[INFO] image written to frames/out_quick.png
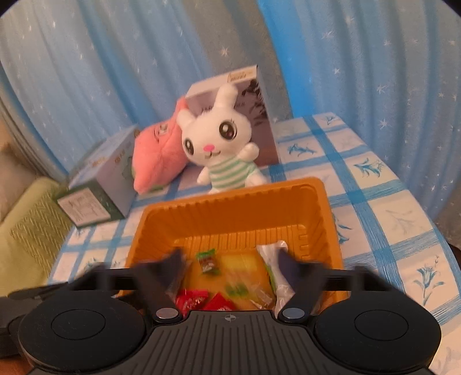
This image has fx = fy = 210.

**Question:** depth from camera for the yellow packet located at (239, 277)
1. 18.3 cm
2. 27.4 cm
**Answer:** 2

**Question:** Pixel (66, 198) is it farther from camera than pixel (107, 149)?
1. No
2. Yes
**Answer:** 1

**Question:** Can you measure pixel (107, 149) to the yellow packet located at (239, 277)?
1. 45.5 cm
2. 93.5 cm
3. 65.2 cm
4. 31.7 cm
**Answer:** 1

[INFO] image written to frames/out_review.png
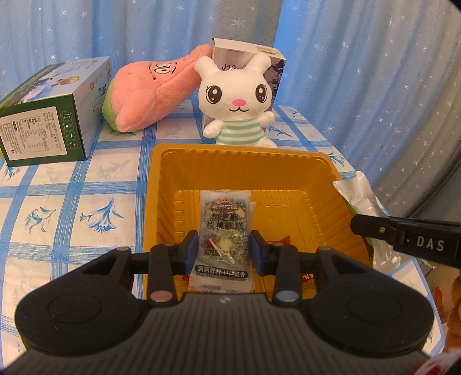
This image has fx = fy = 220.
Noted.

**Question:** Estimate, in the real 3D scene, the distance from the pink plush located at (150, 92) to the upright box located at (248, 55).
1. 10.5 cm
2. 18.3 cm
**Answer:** 2

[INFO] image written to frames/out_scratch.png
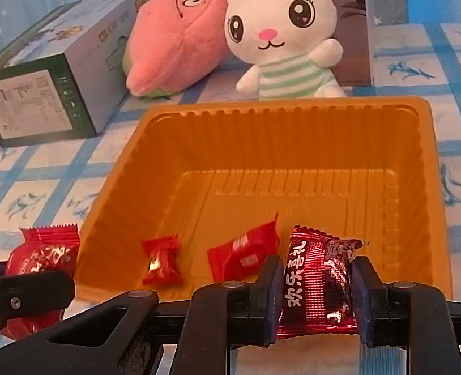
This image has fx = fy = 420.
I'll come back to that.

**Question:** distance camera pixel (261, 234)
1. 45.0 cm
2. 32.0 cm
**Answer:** 2

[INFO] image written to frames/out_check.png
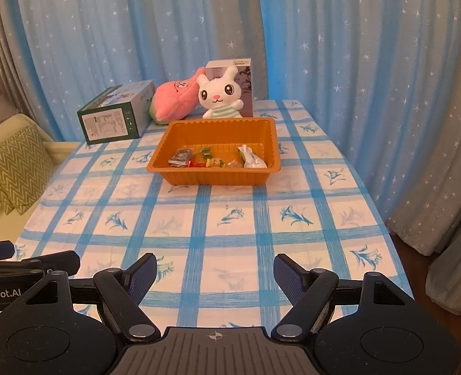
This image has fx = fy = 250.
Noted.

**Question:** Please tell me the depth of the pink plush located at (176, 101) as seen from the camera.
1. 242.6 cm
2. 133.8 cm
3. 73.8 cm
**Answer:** 3

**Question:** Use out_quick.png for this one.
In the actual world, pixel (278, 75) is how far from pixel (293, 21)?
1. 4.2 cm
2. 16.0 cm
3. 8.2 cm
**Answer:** 2

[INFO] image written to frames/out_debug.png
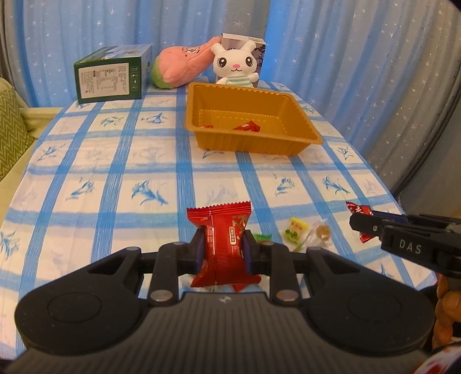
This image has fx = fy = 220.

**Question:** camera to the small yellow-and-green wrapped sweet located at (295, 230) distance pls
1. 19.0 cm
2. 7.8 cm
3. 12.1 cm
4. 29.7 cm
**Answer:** 4

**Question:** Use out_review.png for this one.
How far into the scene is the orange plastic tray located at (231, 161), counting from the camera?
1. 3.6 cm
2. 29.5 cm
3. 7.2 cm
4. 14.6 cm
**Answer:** 2

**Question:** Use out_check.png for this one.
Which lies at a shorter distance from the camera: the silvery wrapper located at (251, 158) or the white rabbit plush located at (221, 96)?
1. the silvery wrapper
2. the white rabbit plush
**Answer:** 1

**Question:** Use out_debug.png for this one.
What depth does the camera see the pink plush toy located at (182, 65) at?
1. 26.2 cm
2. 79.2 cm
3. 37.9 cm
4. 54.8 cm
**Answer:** 4

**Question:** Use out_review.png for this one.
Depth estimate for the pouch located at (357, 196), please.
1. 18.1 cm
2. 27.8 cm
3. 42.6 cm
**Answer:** 1

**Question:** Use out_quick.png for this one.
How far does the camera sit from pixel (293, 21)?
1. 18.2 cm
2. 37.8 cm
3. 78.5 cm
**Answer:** 2

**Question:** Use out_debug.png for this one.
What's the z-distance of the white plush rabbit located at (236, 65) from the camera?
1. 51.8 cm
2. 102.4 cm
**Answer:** 1

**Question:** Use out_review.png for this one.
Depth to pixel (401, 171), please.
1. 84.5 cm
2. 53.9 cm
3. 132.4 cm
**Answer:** 1

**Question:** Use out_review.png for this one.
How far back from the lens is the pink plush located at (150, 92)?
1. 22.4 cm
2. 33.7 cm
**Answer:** 2

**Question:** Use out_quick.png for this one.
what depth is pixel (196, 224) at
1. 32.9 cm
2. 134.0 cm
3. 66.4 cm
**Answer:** 1

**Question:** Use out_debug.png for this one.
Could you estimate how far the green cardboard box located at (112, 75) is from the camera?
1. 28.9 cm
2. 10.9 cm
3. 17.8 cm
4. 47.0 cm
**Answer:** 4

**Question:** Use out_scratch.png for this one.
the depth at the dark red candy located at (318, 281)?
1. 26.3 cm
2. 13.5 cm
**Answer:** 2

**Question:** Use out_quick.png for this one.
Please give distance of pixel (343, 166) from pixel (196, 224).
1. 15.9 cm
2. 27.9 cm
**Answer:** 2

